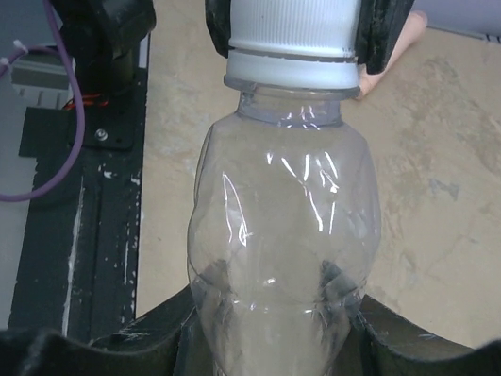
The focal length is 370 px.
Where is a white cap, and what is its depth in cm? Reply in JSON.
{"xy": [293, 39], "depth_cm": 7.4}
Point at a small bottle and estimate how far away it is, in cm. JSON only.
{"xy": [285, 228], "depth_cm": 8.4}
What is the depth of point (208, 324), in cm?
9.1
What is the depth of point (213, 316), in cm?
9.0
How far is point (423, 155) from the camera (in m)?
0.583
